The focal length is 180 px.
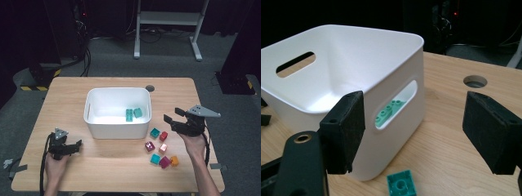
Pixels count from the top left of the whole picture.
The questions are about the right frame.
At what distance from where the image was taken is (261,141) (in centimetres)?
35.4

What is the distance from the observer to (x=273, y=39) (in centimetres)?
69.7

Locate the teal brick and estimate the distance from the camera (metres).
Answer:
[402,185], 0.222 metres

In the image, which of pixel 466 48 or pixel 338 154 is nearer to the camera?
pixel 338 154

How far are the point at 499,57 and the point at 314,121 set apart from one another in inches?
71.78

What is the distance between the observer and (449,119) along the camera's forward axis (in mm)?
310

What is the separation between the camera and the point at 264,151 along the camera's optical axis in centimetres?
33.0

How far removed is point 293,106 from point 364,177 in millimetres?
129

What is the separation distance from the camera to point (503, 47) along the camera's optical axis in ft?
5.584

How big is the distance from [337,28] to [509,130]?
360 mm

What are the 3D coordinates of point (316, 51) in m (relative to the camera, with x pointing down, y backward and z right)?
(-0.097, -0.381, -0.157)

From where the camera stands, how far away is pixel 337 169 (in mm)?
76

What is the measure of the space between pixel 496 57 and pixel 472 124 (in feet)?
5.940

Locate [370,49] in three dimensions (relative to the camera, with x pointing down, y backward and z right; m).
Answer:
(-0.090, -0.332, -0.038)

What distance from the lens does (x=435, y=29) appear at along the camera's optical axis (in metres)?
1.631

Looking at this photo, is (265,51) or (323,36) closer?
(265,51)

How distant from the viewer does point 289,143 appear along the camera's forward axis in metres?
0.065

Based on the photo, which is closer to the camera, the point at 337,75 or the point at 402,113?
the point at 402,113
